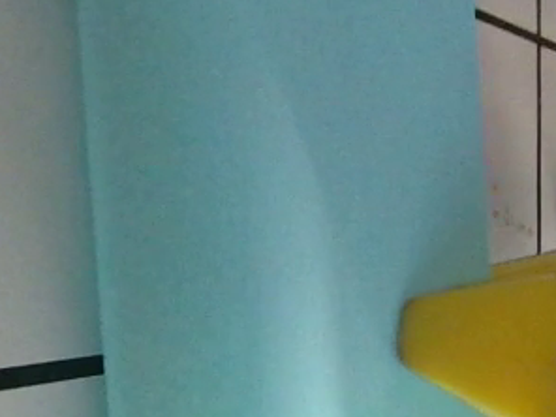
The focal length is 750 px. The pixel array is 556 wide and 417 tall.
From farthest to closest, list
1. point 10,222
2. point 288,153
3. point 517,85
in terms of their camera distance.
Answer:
point 517,85, point 288,153, point 10,222

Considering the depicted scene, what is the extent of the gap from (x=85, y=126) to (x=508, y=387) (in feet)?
0.319

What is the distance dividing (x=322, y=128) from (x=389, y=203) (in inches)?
0.95

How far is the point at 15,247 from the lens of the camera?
131 millimetres

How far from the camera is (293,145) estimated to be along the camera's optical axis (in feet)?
0.506

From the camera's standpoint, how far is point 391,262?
167 millimetres

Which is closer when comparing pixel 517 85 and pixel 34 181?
pixel 34 181

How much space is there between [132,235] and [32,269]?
0.066ft

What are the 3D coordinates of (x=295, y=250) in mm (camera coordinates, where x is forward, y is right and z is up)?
(152, 4, -9)

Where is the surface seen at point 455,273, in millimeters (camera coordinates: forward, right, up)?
(175, 41, -15)

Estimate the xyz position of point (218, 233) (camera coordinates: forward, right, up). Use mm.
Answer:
(145, -12, -5)

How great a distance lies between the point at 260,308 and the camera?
147 millimetres

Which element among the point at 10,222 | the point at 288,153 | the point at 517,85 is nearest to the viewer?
the point at 10,222

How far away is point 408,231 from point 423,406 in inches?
1.58

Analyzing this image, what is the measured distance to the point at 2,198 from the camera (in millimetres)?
129

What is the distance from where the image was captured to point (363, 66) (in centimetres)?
17.0

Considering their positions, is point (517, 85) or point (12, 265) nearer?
point (12, 265)

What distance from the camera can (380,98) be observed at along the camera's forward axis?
172 millimetres

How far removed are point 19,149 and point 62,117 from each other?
0.037 feet

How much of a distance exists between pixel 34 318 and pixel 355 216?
0.071 meters

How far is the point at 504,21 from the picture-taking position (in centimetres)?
27.6

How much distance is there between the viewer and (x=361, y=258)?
163 millimetres

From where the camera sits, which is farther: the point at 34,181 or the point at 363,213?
the point at 363,213
